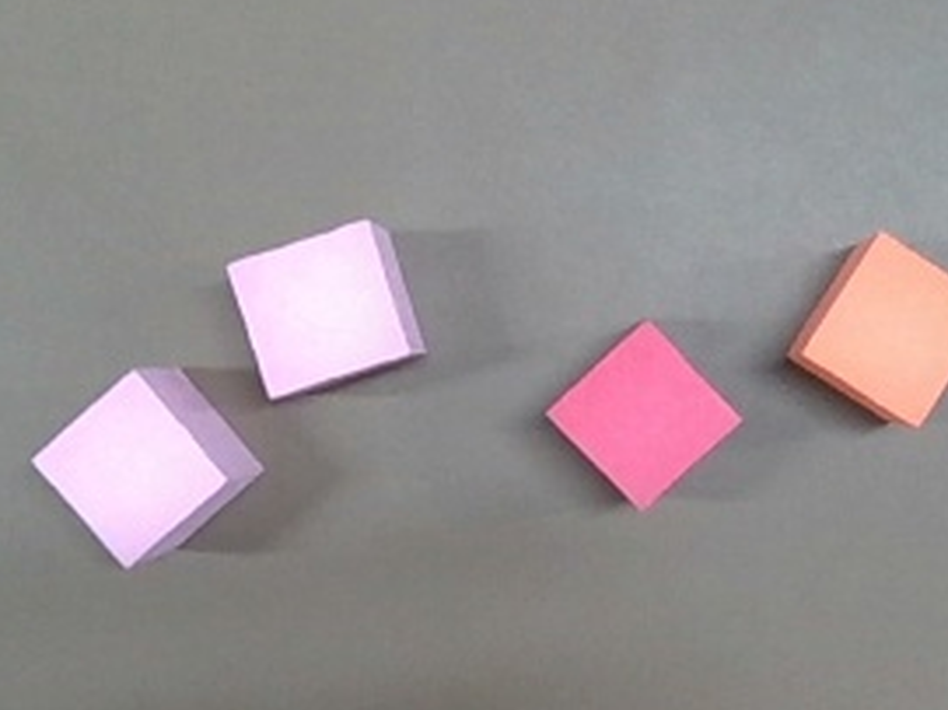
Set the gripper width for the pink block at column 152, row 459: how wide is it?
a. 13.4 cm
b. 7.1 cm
b.
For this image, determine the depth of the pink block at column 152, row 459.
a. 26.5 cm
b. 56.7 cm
b.
